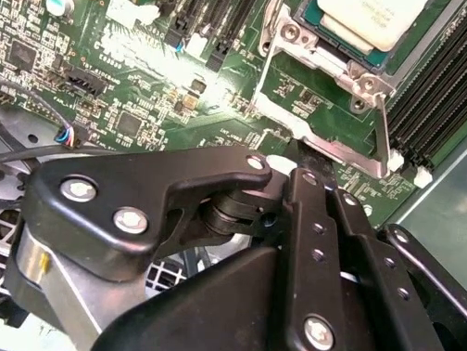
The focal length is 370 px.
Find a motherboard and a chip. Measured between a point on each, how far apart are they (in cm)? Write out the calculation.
Motherboard: at (372, 61), depth ≈ 17.8 cm
Chip: at (22, 55), depth ≈ 18.0 cm
Offset in the image plane ≈ 17.2 cm
Depth offset = 18.0 − 17.8 = 0.2 cm
Straight-line distance = √(offset in the image plane² + depth offset²) = √(17.2² + 0.2²) = 17.2 cm
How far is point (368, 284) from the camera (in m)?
0.089
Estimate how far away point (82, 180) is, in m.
0.073
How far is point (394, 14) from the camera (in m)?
0.164
